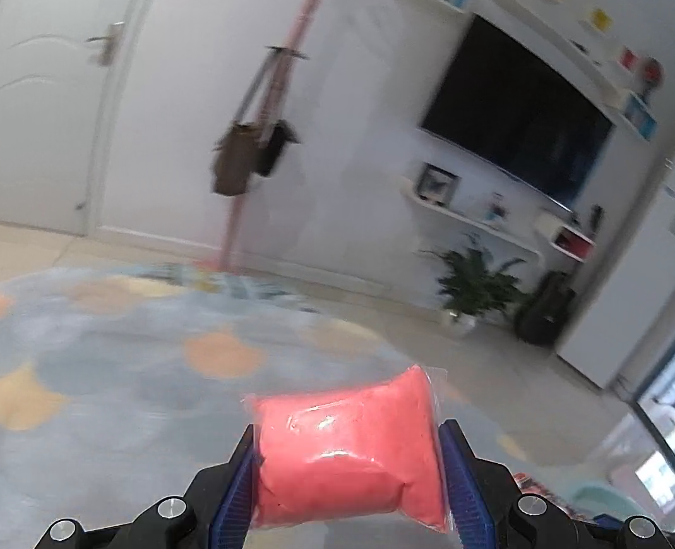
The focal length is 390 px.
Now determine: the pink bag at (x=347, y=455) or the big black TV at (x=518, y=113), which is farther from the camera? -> The big black TV
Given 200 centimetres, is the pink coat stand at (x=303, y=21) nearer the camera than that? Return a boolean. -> True
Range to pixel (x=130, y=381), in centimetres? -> 21.4 centimetres
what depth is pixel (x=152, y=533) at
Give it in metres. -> 0.057 metres
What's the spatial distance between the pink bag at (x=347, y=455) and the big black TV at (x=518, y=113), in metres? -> 1.919 metres
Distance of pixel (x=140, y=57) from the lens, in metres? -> 1.267 metres
